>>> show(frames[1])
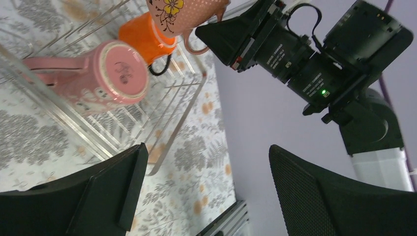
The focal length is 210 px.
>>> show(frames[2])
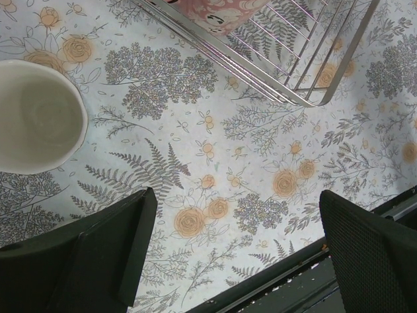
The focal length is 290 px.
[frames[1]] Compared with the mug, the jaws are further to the right in the image.
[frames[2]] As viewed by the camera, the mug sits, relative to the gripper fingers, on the left.
